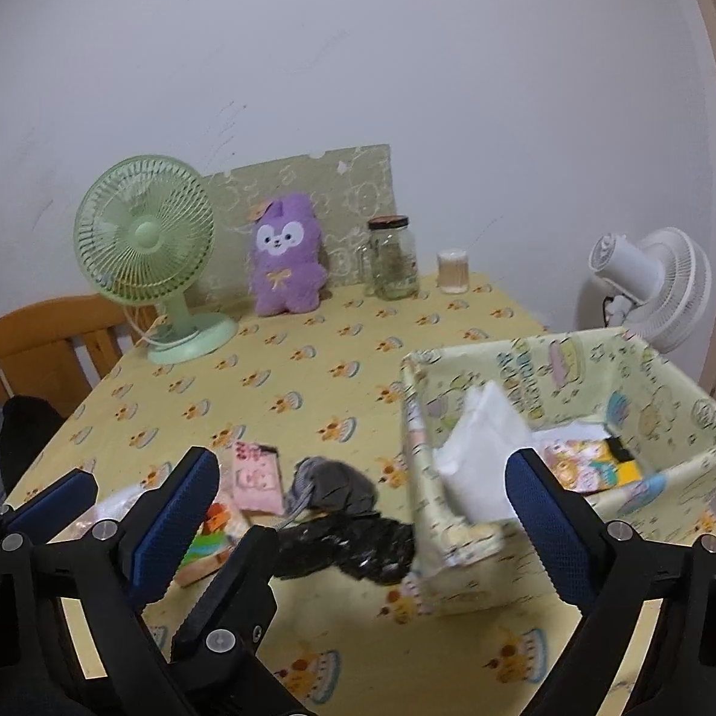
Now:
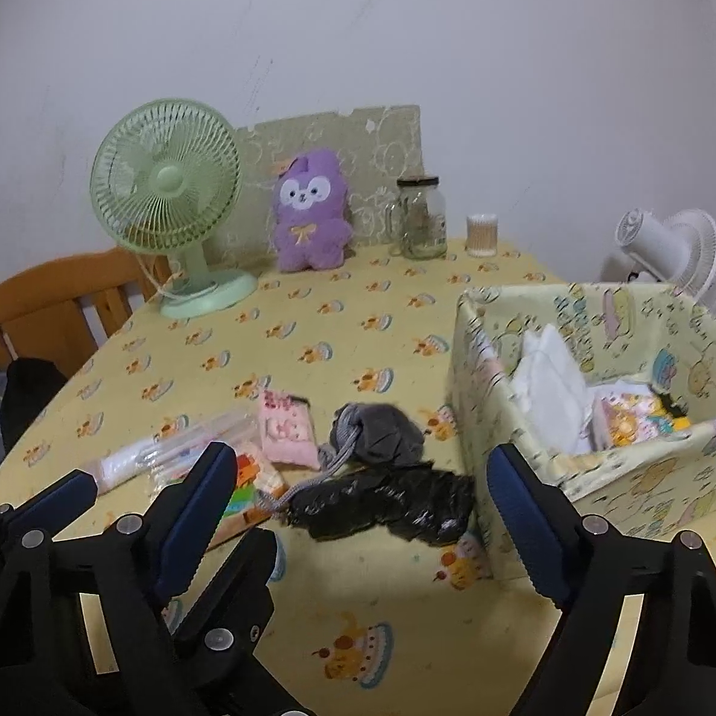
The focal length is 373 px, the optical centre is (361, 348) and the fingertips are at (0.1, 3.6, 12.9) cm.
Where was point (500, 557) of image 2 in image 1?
[437, 597]
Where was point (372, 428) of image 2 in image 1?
[323, 483]
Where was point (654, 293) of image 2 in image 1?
[604, 338]
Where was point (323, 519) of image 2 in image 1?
[282, 561]
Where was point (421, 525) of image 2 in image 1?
[366, 568]
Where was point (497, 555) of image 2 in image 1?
[434, 594]
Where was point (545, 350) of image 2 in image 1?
[483, 408]
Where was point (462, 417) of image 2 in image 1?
[407, 470]
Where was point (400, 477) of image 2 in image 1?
[346, 527]
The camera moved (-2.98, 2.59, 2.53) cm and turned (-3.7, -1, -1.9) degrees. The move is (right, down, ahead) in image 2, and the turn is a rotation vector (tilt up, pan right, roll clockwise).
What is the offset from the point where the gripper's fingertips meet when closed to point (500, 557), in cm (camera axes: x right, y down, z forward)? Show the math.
Match in image 1: (437, 597)
Lens distortion: too large to triangulate
Depth by eye ≈ 15.2 cm
Right of the camera ≈ 6.8 cm
Down from the camera ≈ 10.2 cm
Offset = (right, down, depth) - fingertips = (6.8, 10.2, 15.2) - (0.1, 3.6, 12.9) = (6.7, 6.6, 2.3) cm
Would the fingertips close on that exact spot? no
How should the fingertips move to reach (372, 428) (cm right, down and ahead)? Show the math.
Match in image 1: (323, 483)
Lens distortion: small
Corrected for the turn = (323, 483) rotated by (3.7, 1, 1.9) degrees = (326, 455)
Shift in x = 326 - 372 = -46 px
Pixels from centre = 326 - 361 = -35 px
Depth = (focal length × move right - pixels from centre × move ahead) / shift = (373 × (-2.98) - (-35) × 2.53) / (-46) = (-1111.54 - (-88.55)) / (-46) = -1022.99 / (-46) = 22.2 cm
Right of the camera = (x - centre x) × depth / focal length = (372 - 361) × 22.2 / 373 = 0.7 cm
Down from the camera = (y - centre y) × depth / focal length = (428 - 348) × 22.2 / 373 = 4.8 cm
Offset = (right, down, depth) - fingertips = (0.7, 4.8, 22.2) - (0.1, 3.6, 12.9) = (0.6, 1.2, 9.3) cm
Would the fingertips close on that exact spot? no
